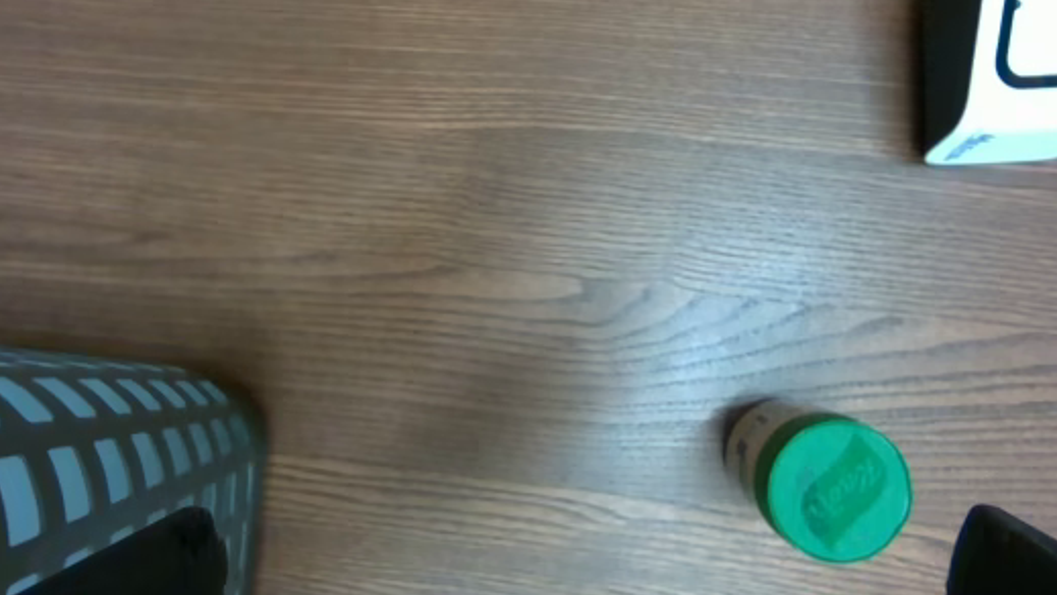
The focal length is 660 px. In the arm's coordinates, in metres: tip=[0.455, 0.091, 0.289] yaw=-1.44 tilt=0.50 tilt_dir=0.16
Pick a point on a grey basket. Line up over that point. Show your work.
Grey basket: pixel (58, 447)
Spot straight below the gripper: (551, 393)
Gap right in the image ~ -0.149 m
Gap up in the image ~ -0.004 m
Image right, in the arm's axes = (cos(yaw), sin(yaw)) = (cos(-1.44), sin(-1.44)) = (0.130, -0.991)
Image up, in the arm's axes = (-sin(yaw), cos(yaw)) = (0.991, 0.130)
Move = gap right * image right + gap up * image up = -0.149 * (0.130, -0.991) + (-0.004) * (0.991, 0.130) = (-0.023, 0.147) m
Target = tip + move = (0.455, 0.091) + (-0.023, 0.147) = (0.432, 0.238) m
Length of the move = sqrt((-0.023)**2 + 0.147**2) = 0.149 m
Lined up to begin with (within 0.02 m)? 0.149 >= 0.02, so no
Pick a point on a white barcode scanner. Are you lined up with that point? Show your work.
White barcode scanner: pixel (1047, 15)
Spot straight below the gripper: (551, 393)
Gap right in the image ~ 0.234 m
Gap up in the image ~ 0.185 m
Image right, in the arm's axes = (cos(yaw), sin(yaw)) = (cos(-1.44), sin(-1.44)) = (0.130, -0.991)
Image up, in the arm's axes = (-sin(yaw), cos(yaw)) = (0.991, 0.130)
Move = gap right * image right + gap up * image up = 0.234 * (0.130, -0.991) + 0.185 * (0.991, 0.130) = (0.214, -0.208) m
Target = tip + move = (0.455, 0.091) + (0.214, -0.208) = (0.669, -0.117) m
Length of the move = sqrt(0.214**2 + (-0.208)**2) = 0.298 m
Lined up (within 0.02 m)? 0.298 >= 0.02, so no
